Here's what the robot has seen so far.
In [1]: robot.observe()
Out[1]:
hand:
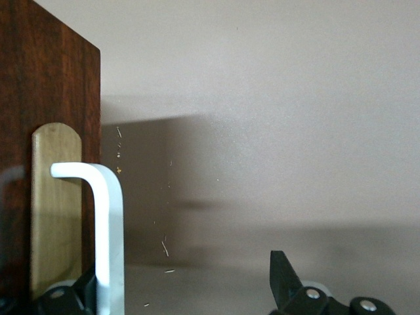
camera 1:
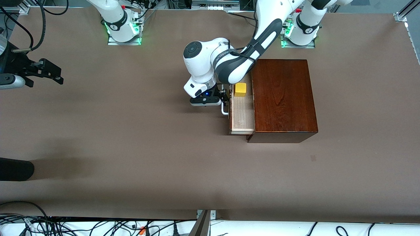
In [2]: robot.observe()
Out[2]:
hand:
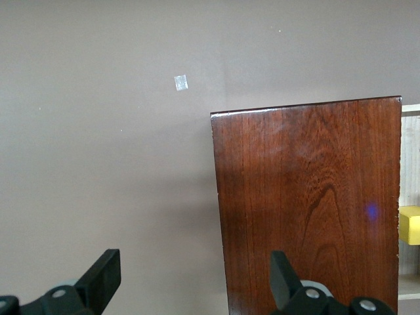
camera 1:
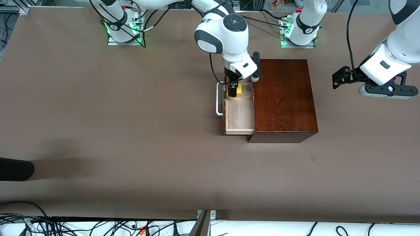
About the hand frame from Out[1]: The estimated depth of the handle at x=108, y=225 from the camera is 0.117m.
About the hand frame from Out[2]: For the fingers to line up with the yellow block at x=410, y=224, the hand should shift 0.332m right.
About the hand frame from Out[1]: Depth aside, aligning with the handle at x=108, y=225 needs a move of 0.037m left and 0.036m up.
